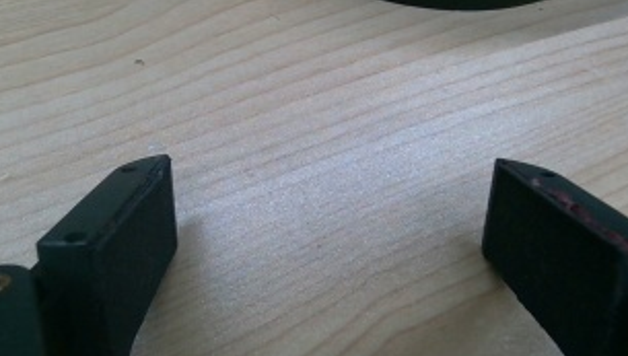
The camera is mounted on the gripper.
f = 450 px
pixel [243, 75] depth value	12.8 centimetres
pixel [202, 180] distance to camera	11.2 centimetres
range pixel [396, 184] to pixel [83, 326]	7.8 centimetres
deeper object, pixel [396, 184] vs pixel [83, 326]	Pixel [396, 184]
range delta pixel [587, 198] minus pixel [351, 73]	-5.5 centimetres
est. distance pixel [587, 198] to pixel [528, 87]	6.6 centimetres
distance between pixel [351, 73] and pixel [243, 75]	3.1 centimetres
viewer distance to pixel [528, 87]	13.2 centimetres
